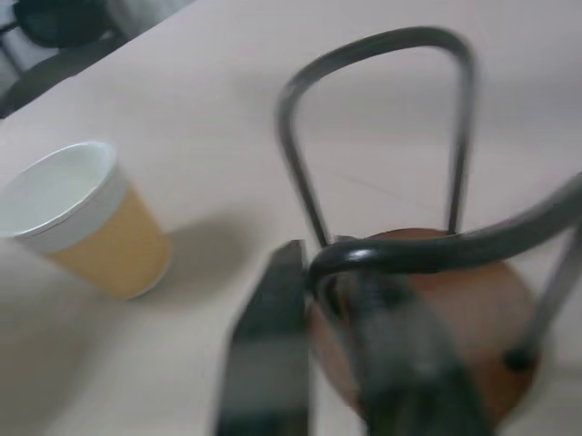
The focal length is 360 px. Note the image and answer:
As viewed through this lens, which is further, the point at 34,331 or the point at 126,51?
the point at 126,51

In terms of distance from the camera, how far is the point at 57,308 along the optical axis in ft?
0.848

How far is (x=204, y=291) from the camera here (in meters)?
0.235

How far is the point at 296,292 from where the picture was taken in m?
0.071

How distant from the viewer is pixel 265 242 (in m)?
0.246

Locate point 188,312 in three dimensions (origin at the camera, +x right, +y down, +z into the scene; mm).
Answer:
(-62, 60, 228)

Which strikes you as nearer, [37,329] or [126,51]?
[37,329]

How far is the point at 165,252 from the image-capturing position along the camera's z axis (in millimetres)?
247

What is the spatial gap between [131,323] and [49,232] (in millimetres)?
79

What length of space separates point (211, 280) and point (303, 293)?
7.03 inches

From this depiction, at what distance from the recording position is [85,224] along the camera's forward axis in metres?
0.197

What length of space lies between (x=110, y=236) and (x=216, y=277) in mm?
70

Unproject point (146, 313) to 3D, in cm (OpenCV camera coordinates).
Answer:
(-9.2, 6.3, 23.5)

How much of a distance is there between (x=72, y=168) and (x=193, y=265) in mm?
101

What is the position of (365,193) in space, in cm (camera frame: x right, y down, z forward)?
(5.5, -1.8, 25.0)

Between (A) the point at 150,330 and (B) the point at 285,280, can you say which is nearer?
(B) the point at 285,280

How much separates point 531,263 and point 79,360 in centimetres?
27.1

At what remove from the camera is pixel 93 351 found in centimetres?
22.7

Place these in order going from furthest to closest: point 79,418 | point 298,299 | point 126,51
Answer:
point 126,51, point 79,418, point 298,299

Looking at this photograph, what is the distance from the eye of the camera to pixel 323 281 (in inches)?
3.12

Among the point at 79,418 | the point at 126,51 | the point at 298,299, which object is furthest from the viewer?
the point at 126,51

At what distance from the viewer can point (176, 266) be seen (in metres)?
0.255
